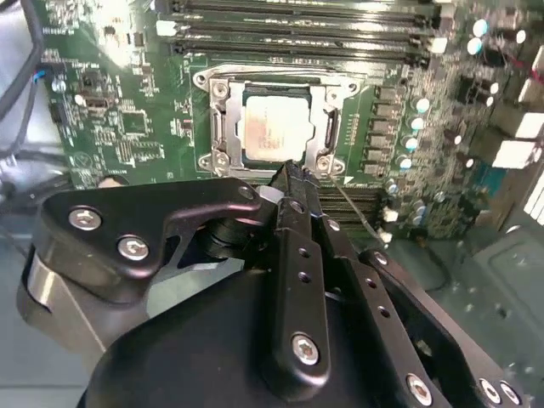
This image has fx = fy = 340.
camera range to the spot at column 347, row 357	2.9 in.
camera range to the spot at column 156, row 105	8.4 in.
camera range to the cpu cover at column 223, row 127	8.6 in.
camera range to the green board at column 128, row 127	8.7 in.
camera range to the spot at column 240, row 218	4.2 in.
